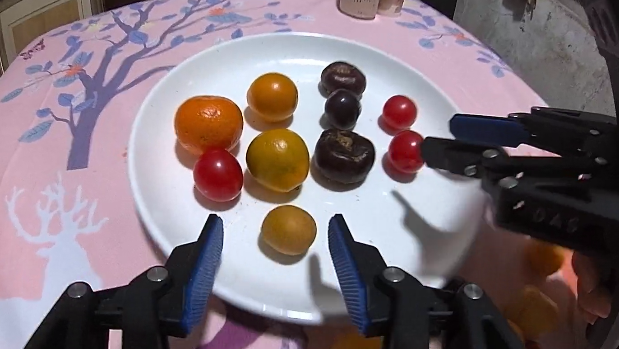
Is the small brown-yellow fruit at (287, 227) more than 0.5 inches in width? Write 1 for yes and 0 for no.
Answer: 1
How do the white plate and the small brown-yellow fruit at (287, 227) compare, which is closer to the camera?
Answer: the small brown-yellow fruit
